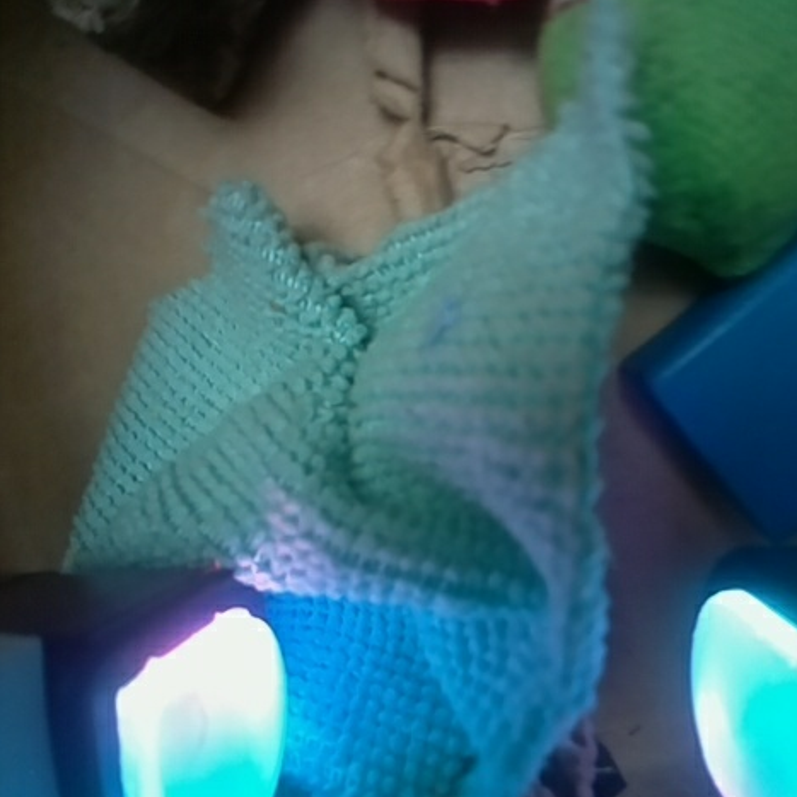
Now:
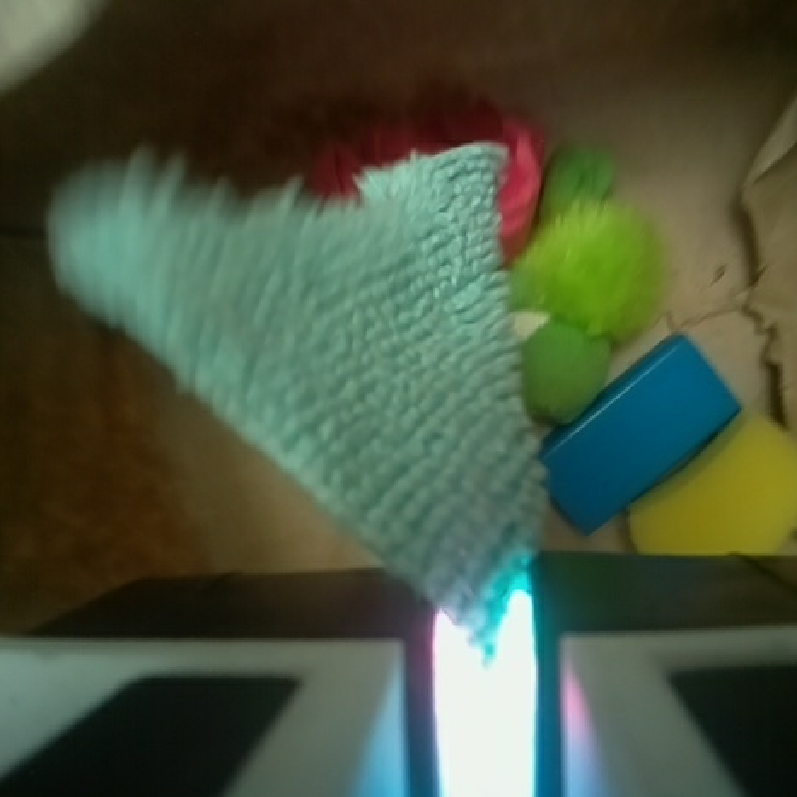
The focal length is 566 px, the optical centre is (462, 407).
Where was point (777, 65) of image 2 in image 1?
out of view
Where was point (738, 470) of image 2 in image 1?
out of view
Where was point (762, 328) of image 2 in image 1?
out of view
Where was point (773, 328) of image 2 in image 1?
out of view
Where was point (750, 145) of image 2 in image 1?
out of view
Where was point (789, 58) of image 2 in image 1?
out of view
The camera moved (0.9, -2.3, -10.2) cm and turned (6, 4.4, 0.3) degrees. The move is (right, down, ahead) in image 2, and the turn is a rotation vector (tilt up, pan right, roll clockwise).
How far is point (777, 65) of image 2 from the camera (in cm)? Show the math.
In image 1: out of view, so can't triangulate
Estimated depth ≈ 15.2 cm
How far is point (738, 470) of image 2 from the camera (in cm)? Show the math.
In image 1: out of view, so can't triangulate
Estimated depth ≈ 14.2 cm
